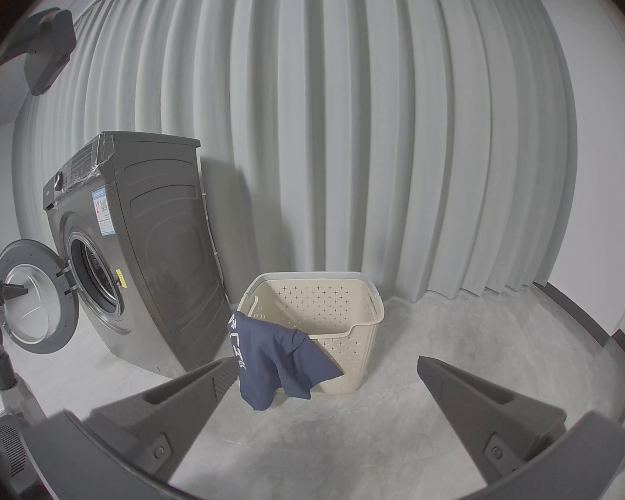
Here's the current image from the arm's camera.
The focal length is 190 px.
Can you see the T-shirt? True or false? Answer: True
